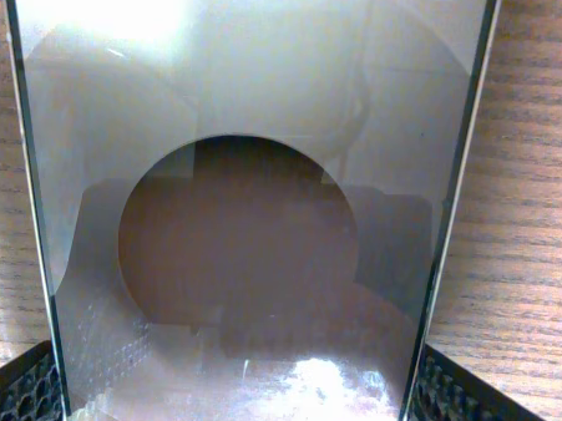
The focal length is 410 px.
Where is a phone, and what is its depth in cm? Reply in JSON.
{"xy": [248, 127], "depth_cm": 7.1}
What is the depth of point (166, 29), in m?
0.065
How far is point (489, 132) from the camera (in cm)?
7.9
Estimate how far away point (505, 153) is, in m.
0.080
